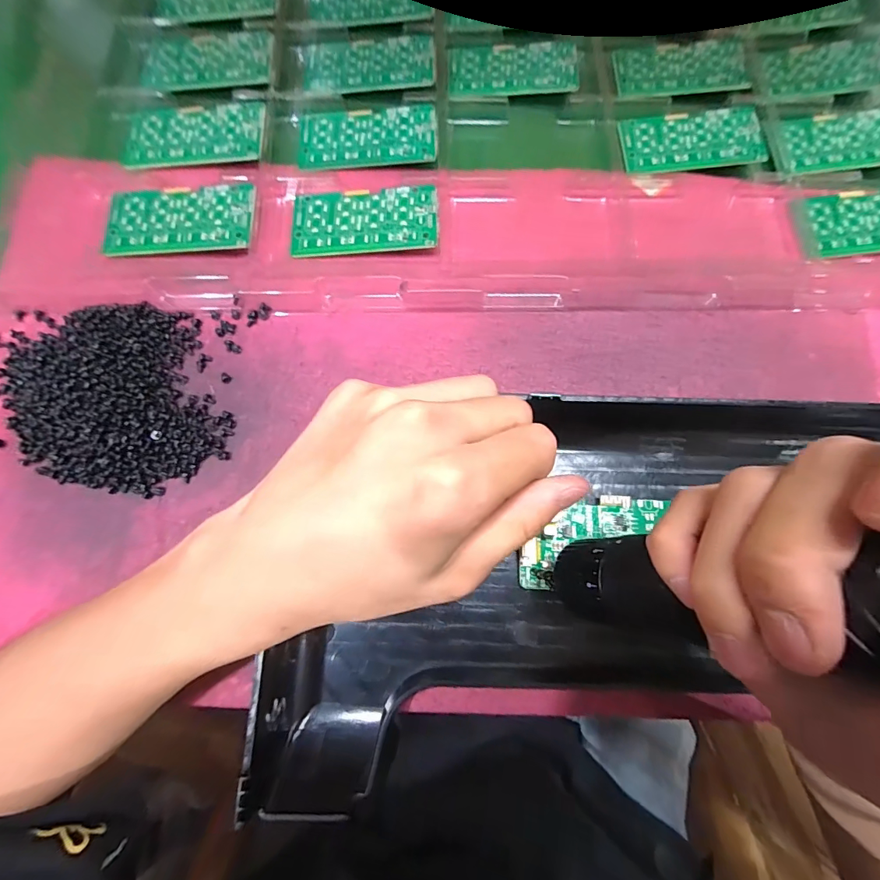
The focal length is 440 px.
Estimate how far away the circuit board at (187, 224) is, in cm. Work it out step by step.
Edge pixels: (105, 227), (254, 216)
Actual span ≈ 9.5 cm
Apparent span = sqrt((254 - 105)^2 + (227 - 216)^2) = 149 px
Distance = focal length * actual span / apparent span = 440 * 9.5 / 149 = 28.1 cm
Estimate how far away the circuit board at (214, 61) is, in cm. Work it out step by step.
Edge pixels: (141, 66), (272, 57)
Actual span ≈ 9.5 cm
Apparent span = sqrt((272 - 141)^2 + (66 - 57)^2) = 131 px
Distance = focal length * actual span / apparent span = 440 * 9.5 / 131 = 31.9 cm
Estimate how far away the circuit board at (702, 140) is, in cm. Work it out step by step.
Edge pixels: (621, 150), (762, 133)
Actual span ≈ 10.2 cm
Apparent span = sqrt((762 - 621)^2 + (150 - 133)^2) = 142 px
Distance = focal length * actual span / apparent span = 440 * 10.2 / 142 = 31.6 cm
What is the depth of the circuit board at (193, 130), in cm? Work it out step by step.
Edge pixels: (123, 141), (263, 131)
Actual span ≈ 9.5 cm
Apparent span = sqrt((263 - 123)^2 + (141 - 131)^2) = 140 px
Distance = focal length * actual span / apparent span = 440 * 9.5 / 140 = 29.9 cm
